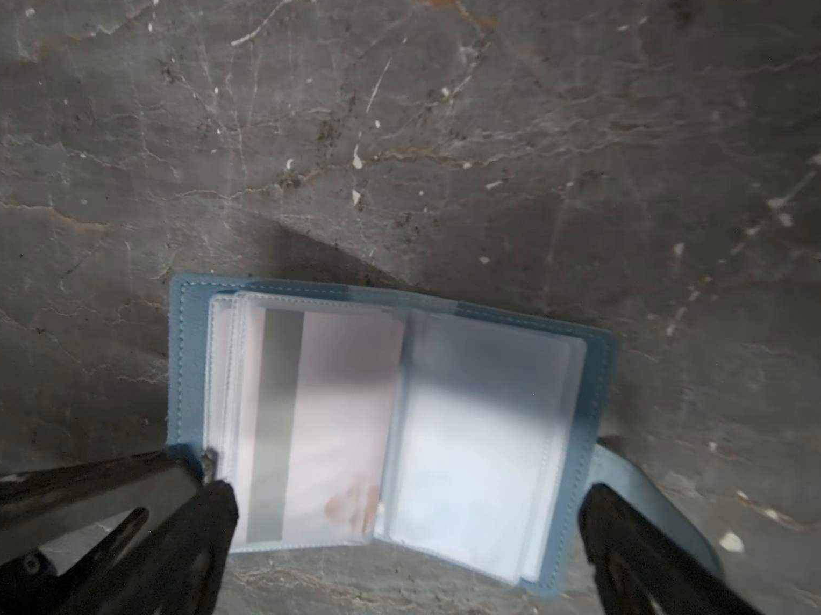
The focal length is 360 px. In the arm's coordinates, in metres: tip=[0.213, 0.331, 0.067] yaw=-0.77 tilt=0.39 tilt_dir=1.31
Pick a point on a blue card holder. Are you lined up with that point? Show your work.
Blue card holder: pixel (451, 331)
Spot straight below the gripper: (430, 417)
Offset right in the picture ≈ 0.008 m
Offset up in the picture ≈ 0.032 m
Picture right, in the arm's axes = (cos(yaw), sin(yaw)) = (cos(-0.77), sin(-0.77)) = (0.718, -0.696)
Picture up, in the arm's axes = (-sin(yaw), cos(yaw)) = (0.696, 0.718)
Move = offset right * picture right + offset up * picture up = 0.008 * (0.718, -0.696) + 0.032 * (0.696, 0.718) = (0.028, 0.017) m
Target = tip + move = (0.213, 0.331) + (0.028, 0.017) = (0.241, 0.348) m
Length of the move = sqrt(0.028^2 + 0.017^2) = 0.033 m
Lined up (within 0.02 m)? 0.033 >= 0.02, so no
